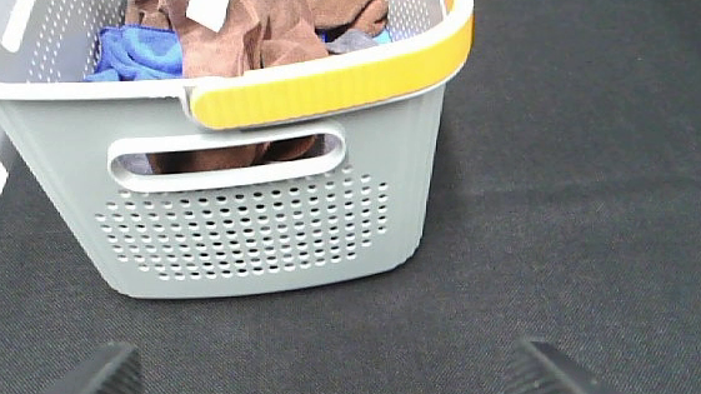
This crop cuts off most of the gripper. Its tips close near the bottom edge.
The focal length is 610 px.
I need to line up with the blue cloth at pixel (134, 51). How far sideways?

left 14.2 cm

Homework: in the wrist camera image, how far above or below the gripper axis is the blue cloth at pixel (134, 51)?

up 2.6 cm

How far forward along the gripper's pointing direction does the blue cloth at pixel (134, 51) sit relative to the gripper's fingertips?

40.1 cm

